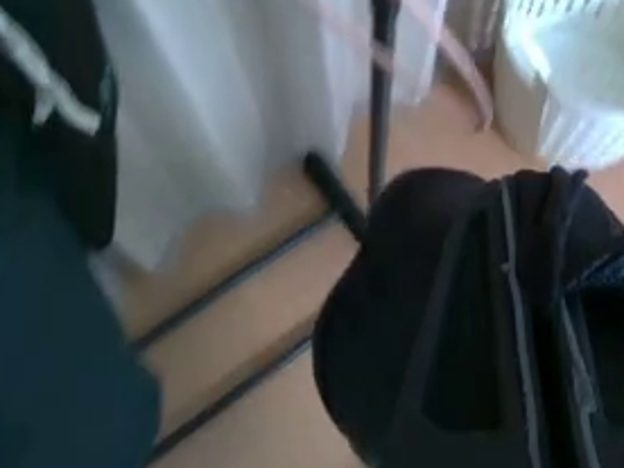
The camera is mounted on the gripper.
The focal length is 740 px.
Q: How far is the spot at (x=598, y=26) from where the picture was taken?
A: 142.1cm.
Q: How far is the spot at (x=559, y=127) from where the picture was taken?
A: 118.6cm.
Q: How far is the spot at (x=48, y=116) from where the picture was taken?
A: 54.7cm.
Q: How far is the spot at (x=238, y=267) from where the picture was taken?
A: 136.8cm.
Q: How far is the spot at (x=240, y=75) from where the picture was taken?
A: 110.0cm.
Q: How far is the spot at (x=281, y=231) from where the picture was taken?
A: 138.7cm.
